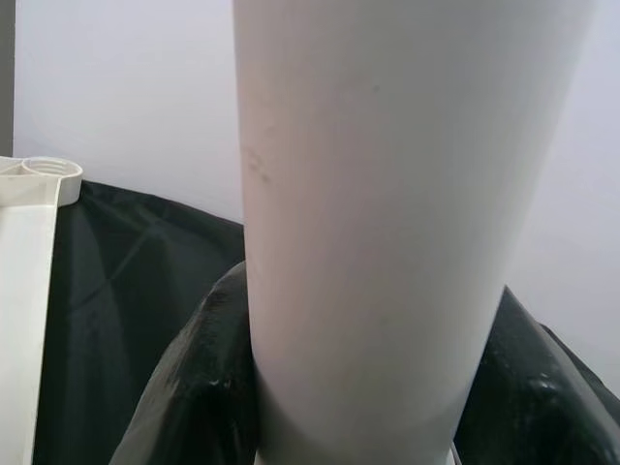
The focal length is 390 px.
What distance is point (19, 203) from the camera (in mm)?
427

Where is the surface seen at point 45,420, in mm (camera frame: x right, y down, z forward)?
(-170, 123, 248)

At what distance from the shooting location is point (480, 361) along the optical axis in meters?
0.06

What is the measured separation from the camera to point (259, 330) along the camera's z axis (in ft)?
0.19

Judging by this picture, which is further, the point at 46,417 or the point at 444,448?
the point at 46,417

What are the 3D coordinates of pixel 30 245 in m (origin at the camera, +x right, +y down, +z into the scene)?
(-0.280, 0.018, 0.387)

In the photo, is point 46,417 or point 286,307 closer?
point 286,307

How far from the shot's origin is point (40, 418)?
247mm

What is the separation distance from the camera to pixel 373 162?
0.05 m

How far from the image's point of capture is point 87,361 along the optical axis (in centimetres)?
30.7

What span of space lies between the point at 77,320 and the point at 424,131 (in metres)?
0.38

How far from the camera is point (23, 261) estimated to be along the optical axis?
0.37 m

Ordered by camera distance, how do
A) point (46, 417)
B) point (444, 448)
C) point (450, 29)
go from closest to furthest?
point (450, 29) < point (444, 448) < point (46, 417)

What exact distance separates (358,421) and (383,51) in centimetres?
5.1

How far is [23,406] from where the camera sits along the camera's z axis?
24.7 cm

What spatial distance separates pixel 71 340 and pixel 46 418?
0.08 metres

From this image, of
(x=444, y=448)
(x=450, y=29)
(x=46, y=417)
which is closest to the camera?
(x=450, y=29)

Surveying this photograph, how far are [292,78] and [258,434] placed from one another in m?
0.06

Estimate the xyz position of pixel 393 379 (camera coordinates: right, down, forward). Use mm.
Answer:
(12, 21, 55)

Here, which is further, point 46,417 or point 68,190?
point 68,190

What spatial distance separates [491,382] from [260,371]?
3.5 cm

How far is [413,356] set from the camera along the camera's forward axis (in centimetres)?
5.4

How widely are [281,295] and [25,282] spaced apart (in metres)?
0.39
